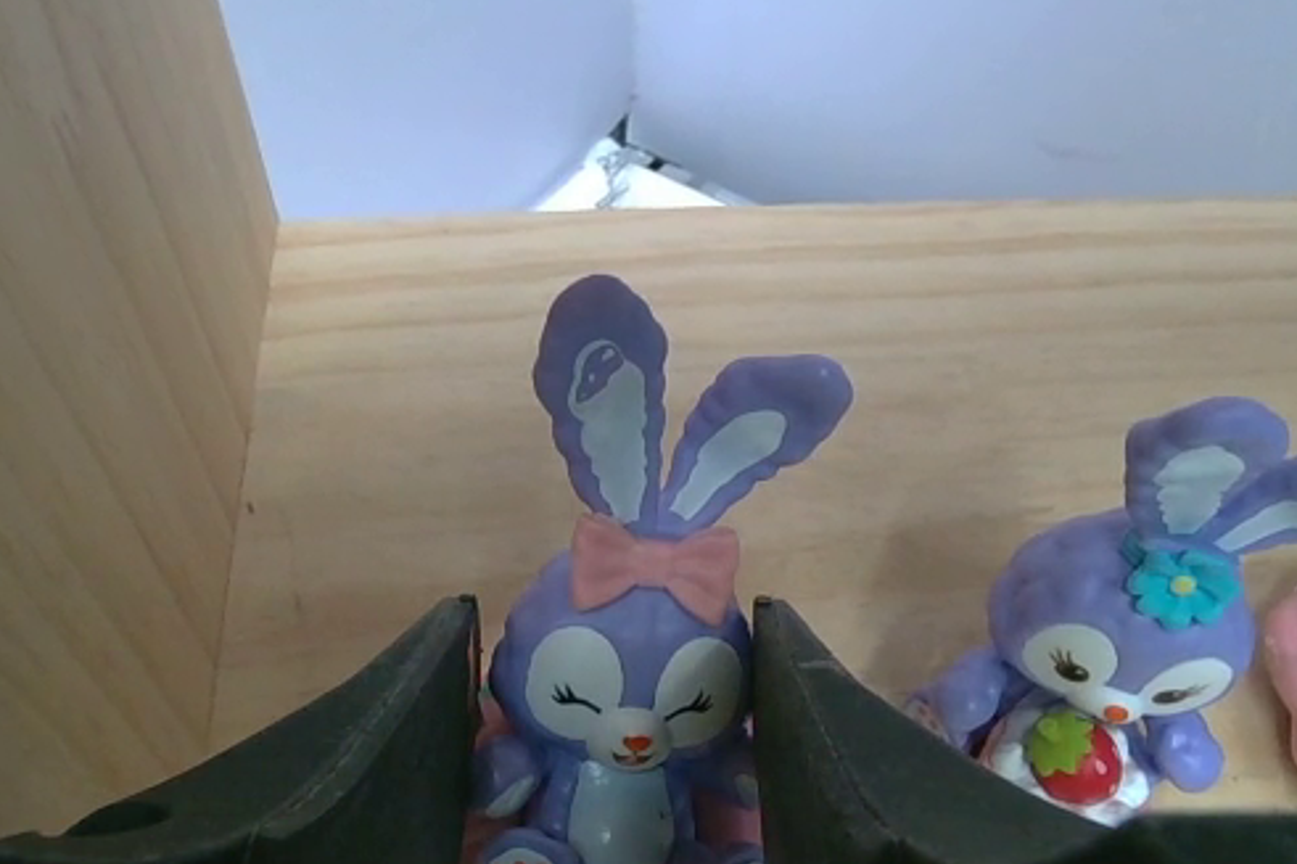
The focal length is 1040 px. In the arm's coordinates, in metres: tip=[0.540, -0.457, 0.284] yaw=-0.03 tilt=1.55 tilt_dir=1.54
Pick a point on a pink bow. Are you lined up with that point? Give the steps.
Pink bow: pixel (656, 569)
Going straight down, the gripper lands at: (615, 624)
Error right in the picture ≈ 0.005 m
Error up in the picture ≈ -0.005 m, ignoring height (the point only appears above the landing spot because of the viewpoint)
Picture right, in the arm's axes = (cos(yaw), sin(yaw)) = (cos(-0.03), sin(-0.03)) = (1.000, -0.030)
Picture up, in the arm's axes = (-sin(yaw), cos(yaw)) = (0.030, 1.000)
Move = error right × picture right + error up × picture up = 0.005 × (1.000, -0.030) + (-0.005) × (0.030, 1.000) = (0.005, -0.005) m
Target = tip + move = (0.540, -0.457) + (0.005, -0.005) = (0.545, -0.462) m
Distance to move = √(0.005² + (-0.005)²) = 0.007 m
Lined up (within 0.02 m)? 0.007 < 0.02, so yes
